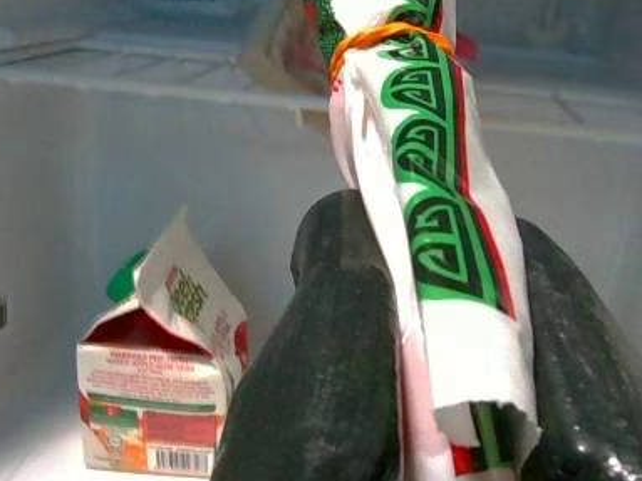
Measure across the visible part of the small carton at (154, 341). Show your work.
True size ≈ 7.2 cm
Opposite edges: (79, 341), (247, 341)
Apparent size = 247 - 79 = 168 px
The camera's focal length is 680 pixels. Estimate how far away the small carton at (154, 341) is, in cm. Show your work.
Distance from the camera = focal length * true size / apparent size = 680 * 7.2 / 168 = 29.1 cm
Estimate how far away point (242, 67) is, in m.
0.322
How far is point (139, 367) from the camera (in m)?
0.298
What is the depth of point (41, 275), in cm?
33.6
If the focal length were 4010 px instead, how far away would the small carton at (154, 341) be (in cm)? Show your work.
Distance from the camera = focal length * true size / apparent size = 4010 * 7.2 / 168 = 171.9 cm
